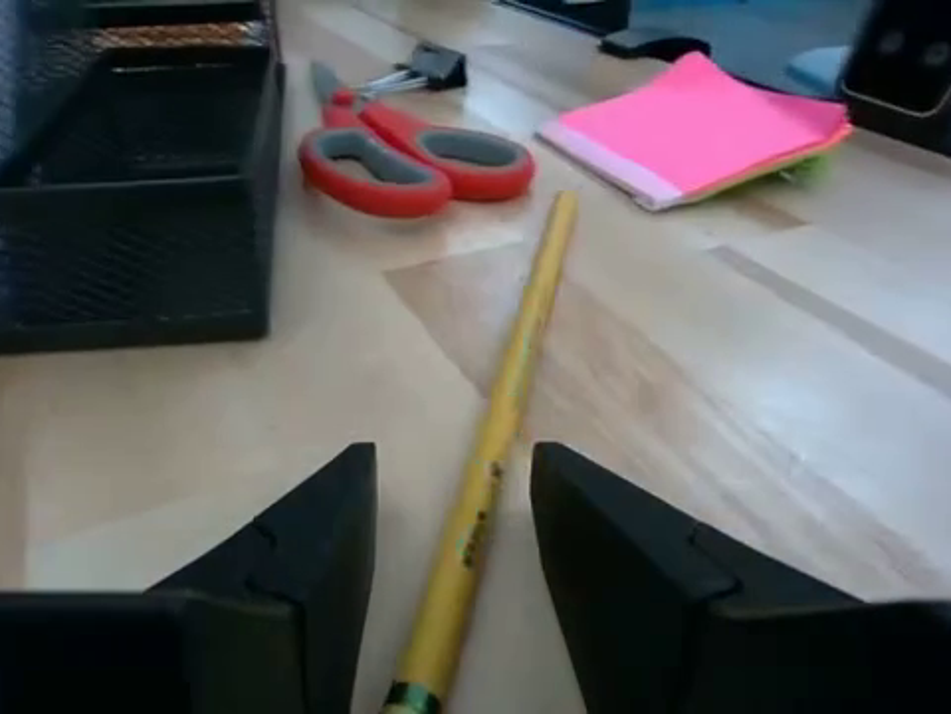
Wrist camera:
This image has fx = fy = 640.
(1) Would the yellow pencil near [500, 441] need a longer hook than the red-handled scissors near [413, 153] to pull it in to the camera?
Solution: No
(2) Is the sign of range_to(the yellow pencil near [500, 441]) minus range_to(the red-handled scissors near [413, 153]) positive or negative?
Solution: Negative
